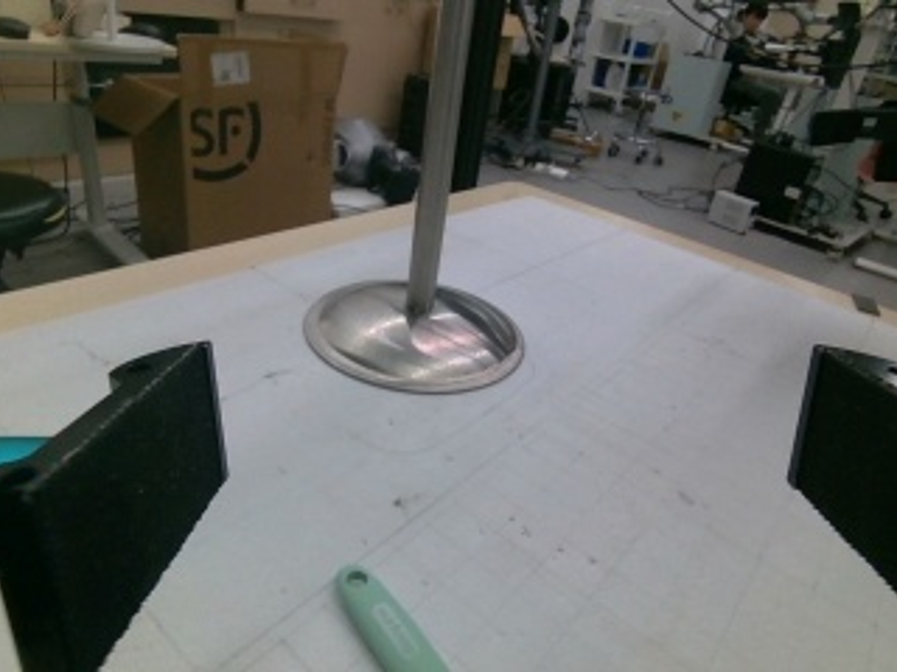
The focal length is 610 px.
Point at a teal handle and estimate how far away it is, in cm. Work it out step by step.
Pixel: (393, 637)
Endpoints: (365, 641), (406, 611)
Apparent span = √((406 - 365)² + (641 - 611)²) = 51 px
Physical span ≈ 1.8 cm
Distance from the camera = focal length · physical span / apparent span = 610 · 1.8 / 51 = 21.5 cm
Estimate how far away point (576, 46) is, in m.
4.793
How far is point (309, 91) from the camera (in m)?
1.811
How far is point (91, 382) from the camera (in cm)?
32.5
